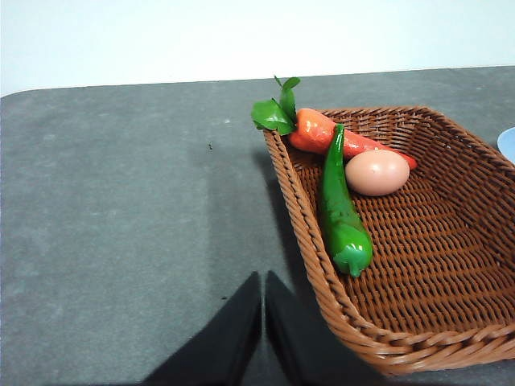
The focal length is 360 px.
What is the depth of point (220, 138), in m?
0.504
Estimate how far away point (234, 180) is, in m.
0.410
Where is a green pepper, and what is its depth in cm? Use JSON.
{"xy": [348, 240], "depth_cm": 25.2}
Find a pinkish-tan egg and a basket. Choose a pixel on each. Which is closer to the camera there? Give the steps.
Pinkish-tan egg: at (374, 172), depth ≈ 33.6 cm
Basket: at (431, 303), depth ≈ 25.2 cm
Depths: 25.2 < 33.6
Closer: basket
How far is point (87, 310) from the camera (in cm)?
26.3
